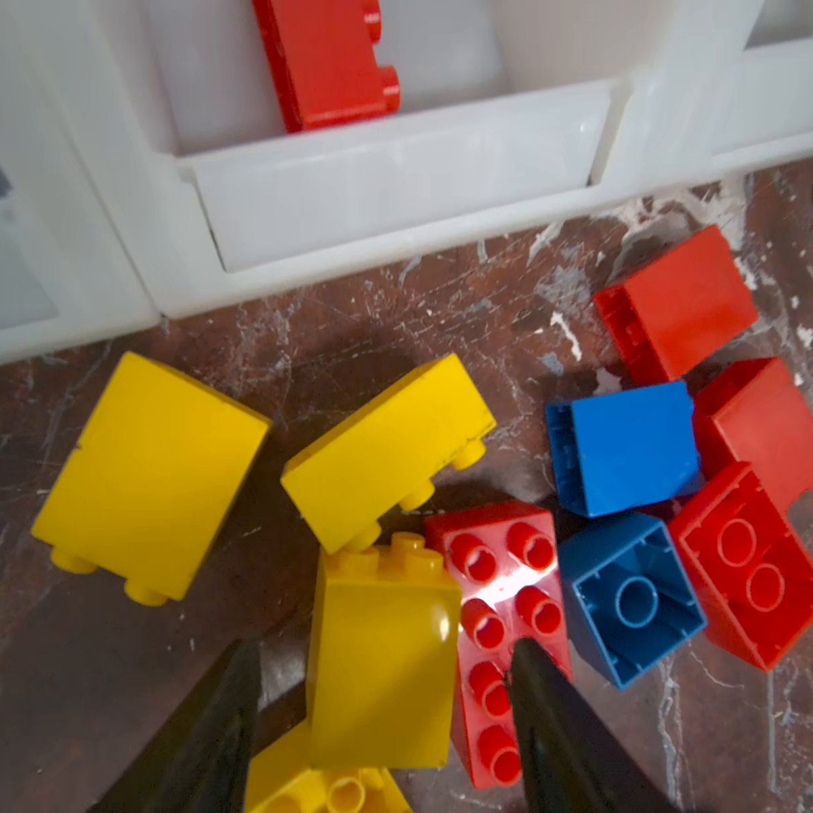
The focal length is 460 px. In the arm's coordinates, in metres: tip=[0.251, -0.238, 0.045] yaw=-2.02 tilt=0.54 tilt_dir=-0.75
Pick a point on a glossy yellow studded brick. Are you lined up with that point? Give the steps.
Glossy yellow studded brick: pixel (381, 693)
Where the gripper would land: (373, 647)
Gap right in the image ≈ 0.001 m
Gap up in the image ≈ -0.009 m
Image right, in the arm's axes = (cos(yaw), sin(yaw)) = (cos(-2.02), sin(-2.02)) = (-0.434, -0.901)
Image up, in the arm's axes = (-sin(yaw), cos(yaw)) = (0.901, -0.434)
Move = gap right × image right + gap up × image up = 0.001 × (-0.434, -0.901) + (-0.009) × (0.901, -0.434) = (-0.009, 0.003) m
New position = tip + move = (0.251, -0.238) + (-0.009, 0.003) = (0.242, -0.235) m
Length of the move = √((-0.009)² + 0.003²) = 0.009 m
Lined up (within 0.02 m)? 0.009 < 0.02, so yes
